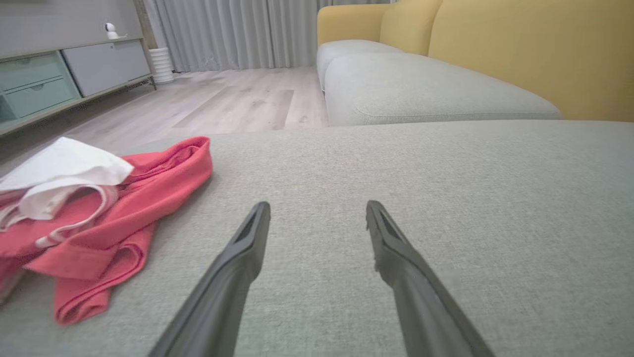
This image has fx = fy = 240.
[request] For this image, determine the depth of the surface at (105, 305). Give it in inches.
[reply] Estimated at 6.0in.
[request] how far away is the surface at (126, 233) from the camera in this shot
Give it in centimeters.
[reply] Maybe 18.1cm.
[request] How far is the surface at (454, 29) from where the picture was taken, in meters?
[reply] Approximately 1.152m.
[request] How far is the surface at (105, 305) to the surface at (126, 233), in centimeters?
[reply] 5.2cm
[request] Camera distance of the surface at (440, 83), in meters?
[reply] Roughly 0.685m from the viewpoint.
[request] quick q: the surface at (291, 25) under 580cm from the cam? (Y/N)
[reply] Y
